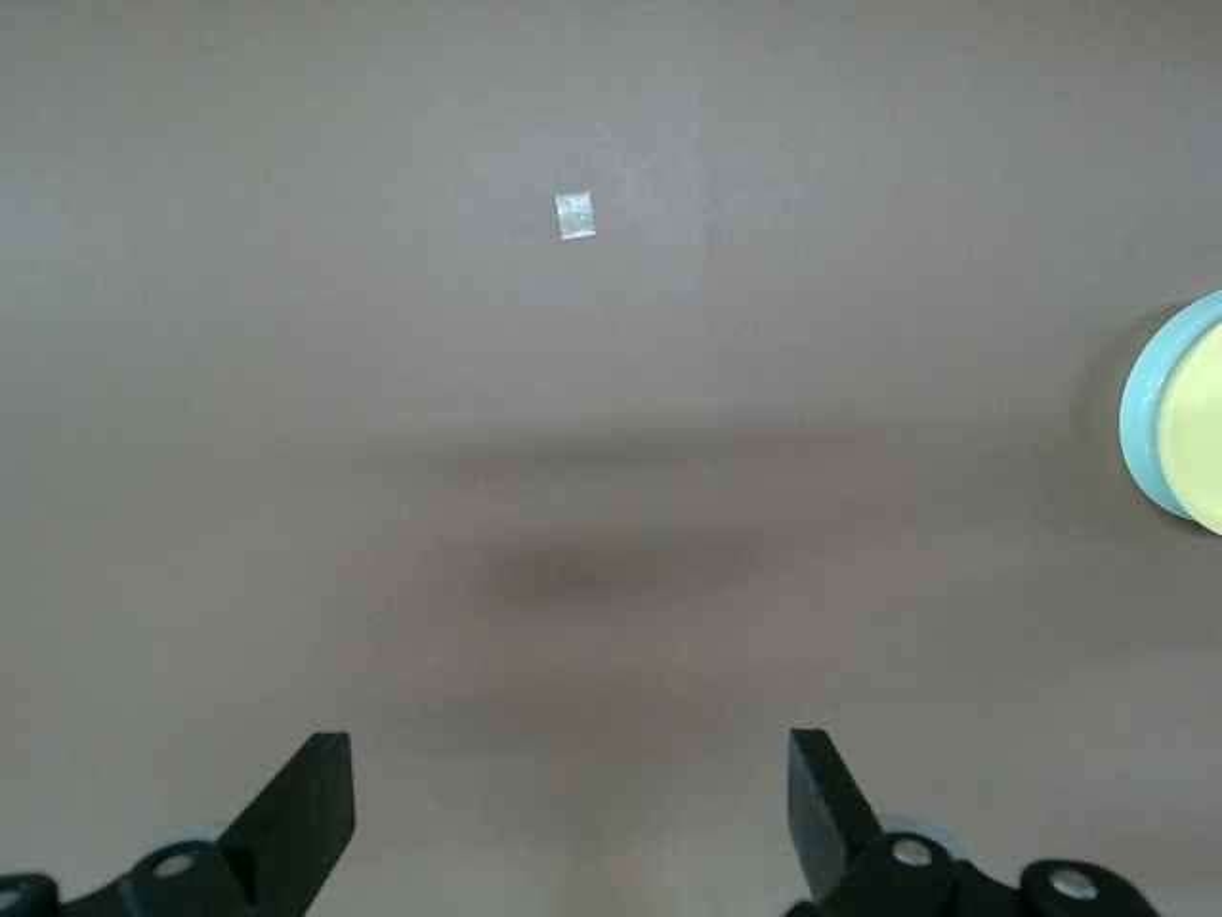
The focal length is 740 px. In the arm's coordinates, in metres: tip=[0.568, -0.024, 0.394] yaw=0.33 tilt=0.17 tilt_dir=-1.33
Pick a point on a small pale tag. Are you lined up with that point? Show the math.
Small pale tag: pixel (575, 216)
Where the gripper would land: (610, 415)
Offset right in the image ≈ -0.021 m
Offset up in the image ≈ 0.142 m
Image right, in the arm's axes = (cos(yaw), sin(yaw)) = (cos(0.33), sin(0.33)) = (0.946, 0.324)
Image up, in the arm's axes = (-sin(yaw), cos(yaw)) = (-0.324, 0.946)
Move = offset right × image right + offset up × image up = -0.021 × (0.946, 0.324) + 0.142 × (-0.324, 0.946) = (-0.066, 0.128) m
Goal = tip + move = (0.568, -0.024) + (-0.066, 0.128) = (0.502, 0.104) m
Distance to move = √((-0.066)² + 0.128²) = 0.144 m
Lined up (within 0.02 m)? 0.144 ≥ 0.02, so no
